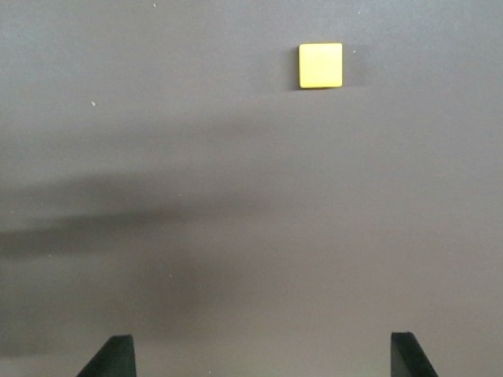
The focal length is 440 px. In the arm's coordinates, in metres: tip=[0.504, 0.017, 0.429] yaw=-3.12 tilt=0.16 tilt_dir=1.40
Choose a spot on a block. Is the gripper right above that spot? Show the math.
Block: at (320, 65)
Spot straight below the gripper: (289, 139)
Error right in the image ≈ 0.038 m
Error up in the image ≈ 0.095 m
Image right, in the arm's axes = (cos(yaw), sin(yaw)) = (cos(-3.12), sin(-3.12)) = (-1.000, -0.022)
Image up, in the arm's axes = (-sin(yaw), cos(yaw)) = (0.022, -1.000)
Move = error right × image right + error up × image up = 0.038 × (-1.000, -0.022) + 0.095 × (0.022, -1.000) = (-0.036, -0.096) m
Goal = tip + move = (0.504, 0.017) + (-0.036, -0.096) = (0.468, -0.079) m
Distance to move = √((-0.036)² + (-0.096)²) = 0.103 m
Lined up (within 0.02 m)? 0.103 ≥ 0.02, so no
